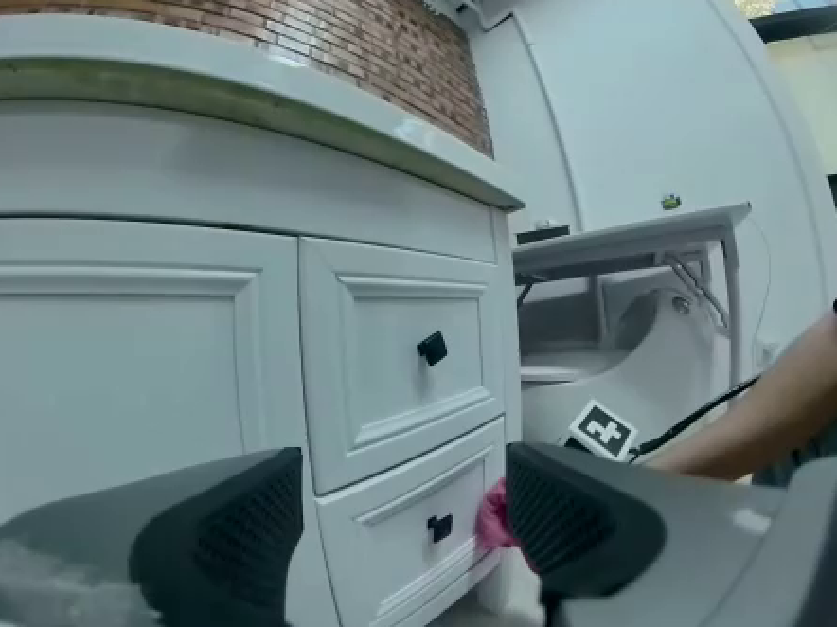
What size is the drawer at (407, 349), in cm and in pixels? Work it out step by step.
Real size ≈ 22.0 cm
Edges: (405, 250), (410, 458)
Apparent size = √((410 − 405)² + (458 − 250)²) = 208 px
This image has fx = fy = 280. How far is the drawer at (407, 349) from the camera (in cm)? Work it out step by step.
Depth = focal length × real size ÷ apparent size = 280 × 22.0 ÷ 208 = 29.6 cm
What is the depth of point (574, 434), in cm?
24.9
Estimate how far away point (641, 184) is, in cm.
88.2
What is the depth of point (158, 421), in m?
0.153
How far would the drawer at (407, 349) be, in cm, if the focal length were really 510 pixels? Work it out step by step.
Depth = focal length × real size ÷ apparent size = 510 × 22.0 ÷ 208 = 53.9 cm
